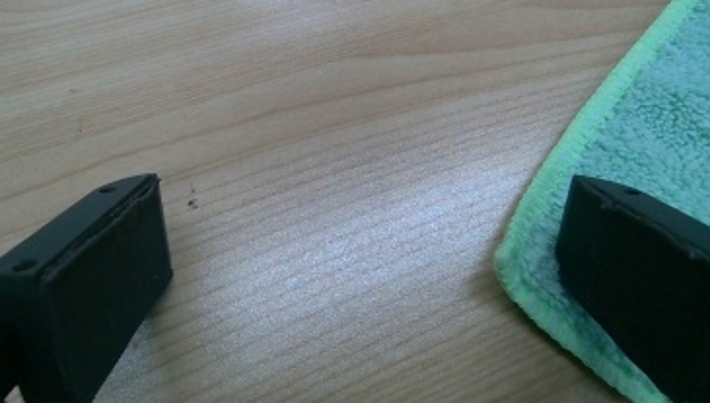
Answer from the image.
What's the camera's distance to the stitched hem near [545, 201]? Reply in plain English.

From the viewpoint of this photo, the stitched hem near [545, 201] is 9.8 centimetres away.

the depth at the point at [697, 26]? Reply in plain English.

Relative to the camera, the point at [697, 26] sits at a depth of 13.5 centimetres.

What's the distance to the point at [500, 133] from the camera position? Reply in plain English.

The camera's distance to the point at [500, 133] comes out to 11.7 centimetres.

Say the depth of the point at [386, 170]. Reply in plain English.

The picture puts the point at [386, 170] at a depth of 11.0 centimetres.

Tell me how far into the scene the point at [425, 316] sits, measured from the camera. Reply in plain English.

The estimated depth of the point at [425, 316] from the camera is 9.6 centimetres.

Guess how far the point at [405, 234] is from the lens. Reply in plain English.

In camera coordinates, the point at [405, 234] has a depth of 10.3 centimetres.

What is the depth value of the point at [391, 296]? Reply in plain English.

From the viewpoint of this photo, the point at [391, 296] is 9.7 centimetres away.

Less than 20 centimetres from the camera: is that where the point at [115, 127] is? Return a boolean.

true

